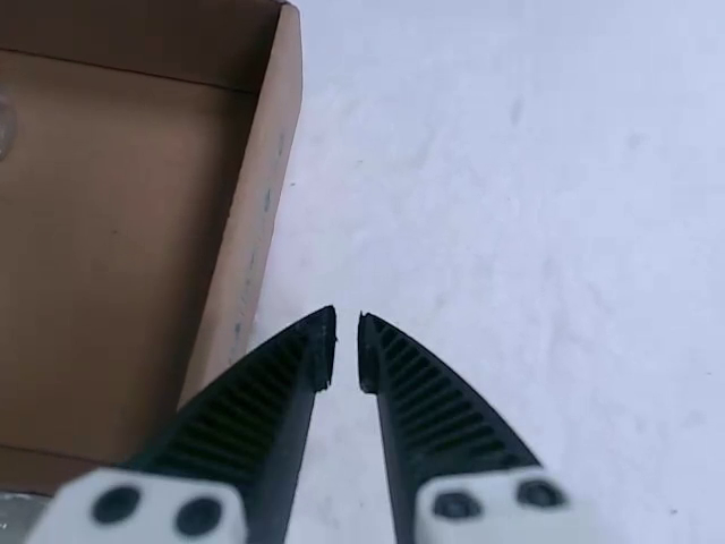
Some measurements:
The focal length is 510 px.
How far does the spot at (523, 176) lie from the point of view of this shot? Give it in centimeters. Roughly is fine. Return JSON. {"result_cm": 23}
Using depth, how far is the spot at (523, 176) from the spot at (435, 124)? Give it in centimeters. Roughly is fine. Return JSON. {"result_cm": 5}
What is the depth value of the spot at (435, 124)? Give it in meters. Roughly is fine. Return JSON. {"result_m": 0.24}
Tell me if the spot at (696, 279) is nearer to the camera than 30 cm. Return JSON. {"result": true}
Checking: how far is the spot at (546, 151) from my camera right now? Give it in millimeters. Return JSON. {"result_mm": 238}
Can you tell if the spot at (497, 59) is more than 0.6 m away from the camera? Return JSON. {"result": false}
